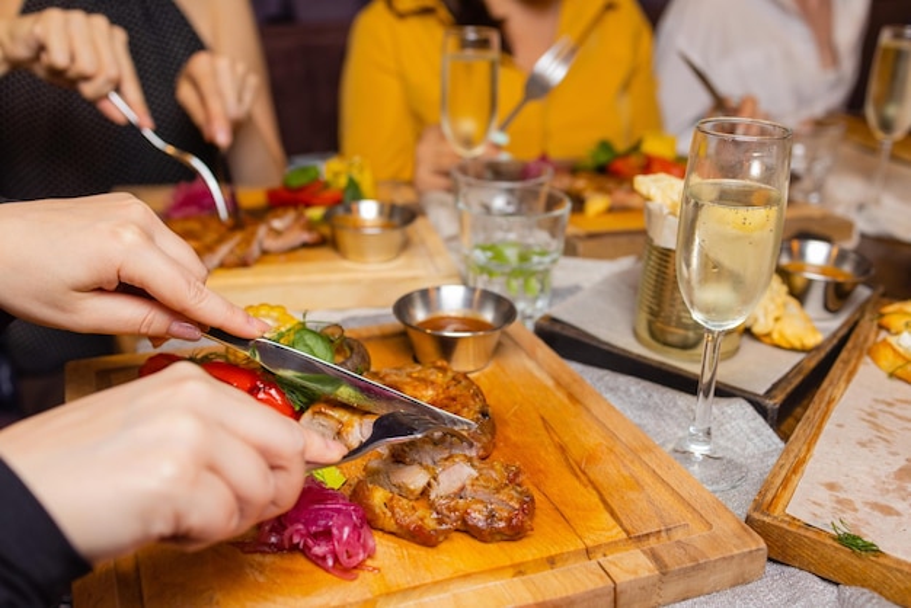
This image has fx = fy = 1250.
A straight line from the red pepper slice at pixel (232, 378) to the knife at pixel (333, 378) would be 6.4 centimetres long.
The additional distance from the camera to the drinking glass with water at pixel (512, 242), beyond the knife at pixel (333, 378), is 20.0 centimetres.
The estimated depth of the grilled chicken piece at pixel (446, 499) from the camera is 59.4 centimetres.
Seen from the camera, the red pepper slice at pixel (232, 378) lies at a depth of 66.4 centimetres.
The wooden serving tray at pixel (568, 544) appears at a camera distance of 58.7 centimetres.
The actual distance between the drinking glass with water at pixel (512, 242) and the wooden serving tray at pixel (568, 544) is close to 29.3 centimetres.
